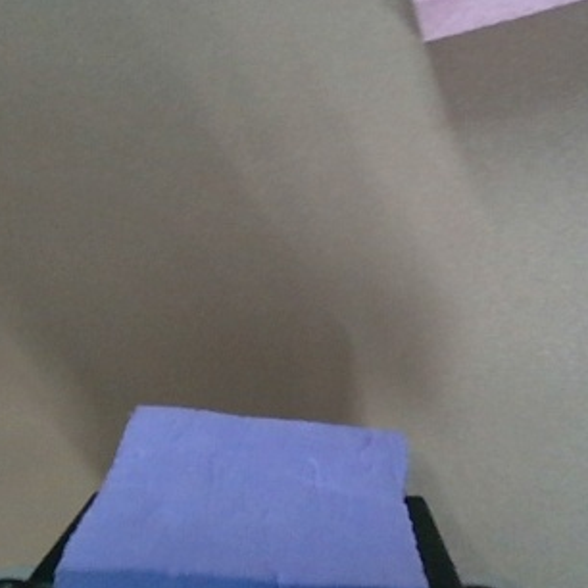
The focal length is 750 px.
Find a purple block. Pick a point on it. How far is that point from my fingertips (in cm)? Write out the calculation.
Where the fingertips would meet: at (259, 555), depth ≈ 16.4 cm
Purple block: at (243, 583), depth ≈ 11.9 cm
Forward = object depth − fingertip depth = 11.9 − 16.4 = -4.5 cm
Right of the fingertips ≈ 0.0 cm
Down from the fingertips ≈ -1.3 cm
Straight-line distance = √(forward² + right² + down²) = √((-4.5)² + 0.0² + (-1.3)²) = 4.7 cm
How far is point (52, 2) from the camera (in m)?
0.194
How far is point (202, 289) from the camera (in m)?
0.201
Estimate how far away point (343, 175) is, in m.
0.188
